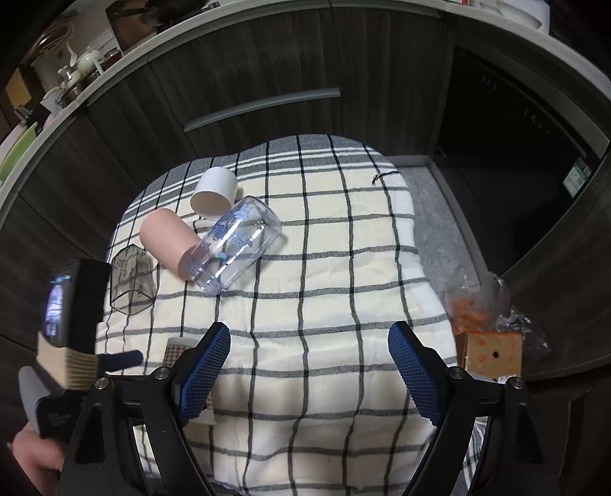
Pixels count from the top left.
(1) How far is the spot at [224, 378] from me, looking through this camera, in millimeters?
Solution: 241 mm
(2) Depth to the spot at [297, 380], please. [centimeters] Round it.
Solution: 23 cm
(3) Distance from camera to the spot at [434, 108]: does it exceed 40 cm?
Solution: yes
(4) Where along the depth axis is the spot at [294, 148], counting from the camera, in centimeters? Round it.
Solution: 41 cm
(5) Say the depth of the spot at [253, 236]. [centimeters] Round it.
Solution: 26 cm
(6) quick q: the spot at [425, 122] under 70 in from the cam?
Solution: yes
